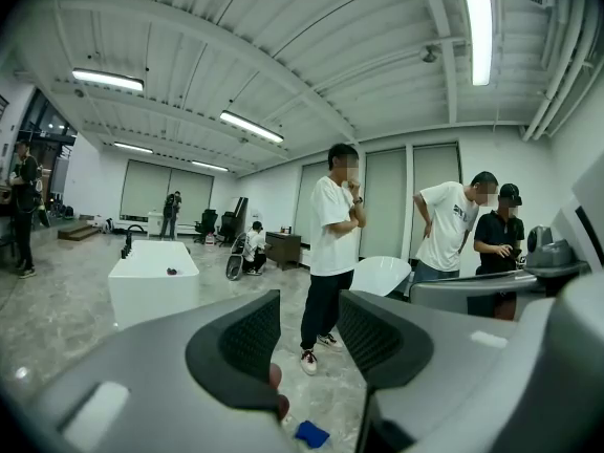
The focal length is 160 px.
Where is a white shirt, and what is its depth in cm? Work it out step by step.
Position in the image: (331, 237)
Endpoints: (333, 182), (333, 275)
Apparent size = 275 - 182 = 93 px
True size ≈ 57.5 cm
Distance from the camera = focal length * true size / apparent size = 160 * 57.5 / 93 = 98.9 cm
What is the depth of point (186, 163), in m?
4.361
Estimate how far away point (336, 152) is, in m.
1.009
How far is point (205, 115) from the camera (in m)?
2.306
